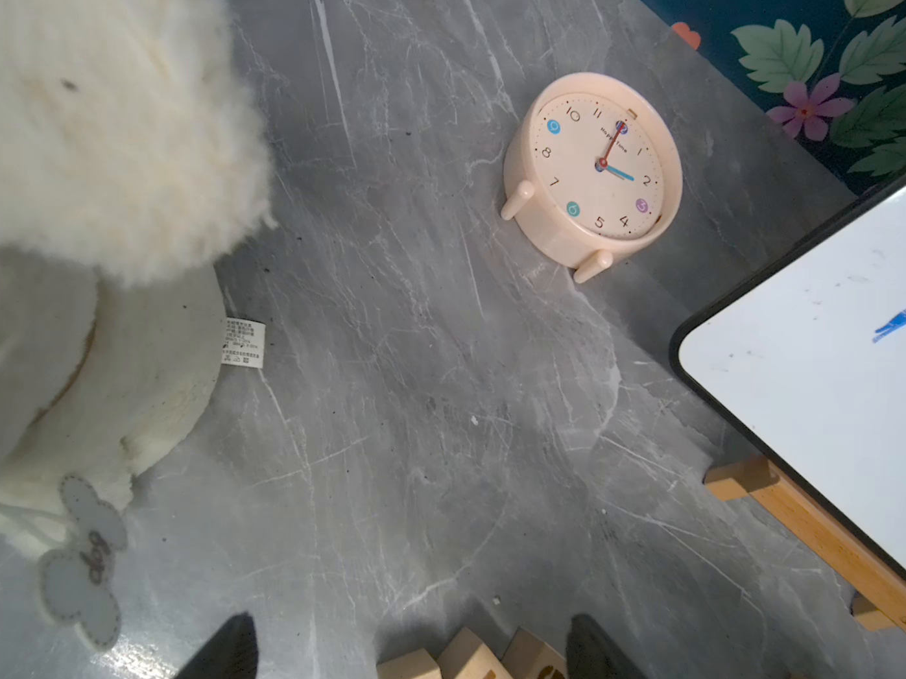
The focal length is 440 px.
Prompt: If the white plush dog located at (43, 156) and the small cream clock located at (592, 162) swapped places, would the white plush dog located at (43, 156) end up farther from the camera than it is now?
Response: yes

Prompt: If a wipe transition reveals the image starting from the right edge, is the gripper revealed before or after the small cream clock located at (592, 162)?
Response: after

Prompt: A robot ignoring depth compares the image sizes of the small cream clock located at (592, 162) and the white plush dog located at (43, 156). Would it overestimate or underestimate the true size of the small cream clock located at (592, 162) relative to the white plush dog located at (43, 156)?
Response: underestimate

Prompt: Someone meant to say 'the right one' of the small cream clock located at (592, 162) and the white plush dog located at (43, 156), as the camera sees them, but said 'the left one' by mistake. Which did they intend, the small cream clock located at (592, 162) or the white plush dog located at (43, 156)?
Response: the small cream clock

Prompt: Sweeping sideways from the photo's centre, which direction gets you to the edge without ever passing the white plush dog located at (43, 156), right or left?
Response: right

